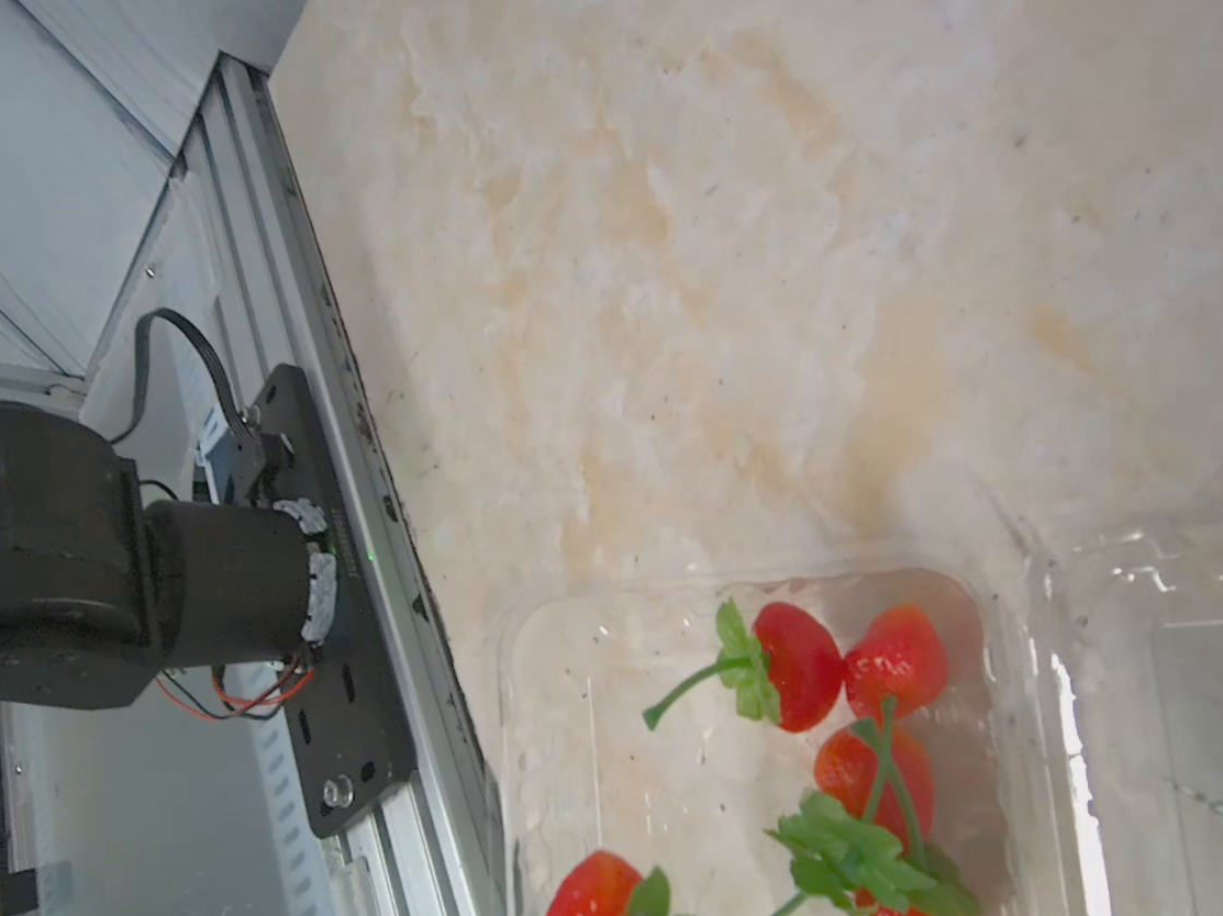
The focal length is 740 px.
Question: gripper aperture needed for the strawberry at pixel (893,662)?
A: 0.02 m B: 0.04 m
Answer: A

Question: Compute the depth of the strawberry at pixel (893,662) in camera coordinates.
A: 0.16 m B: 0.31 m
Answer: A

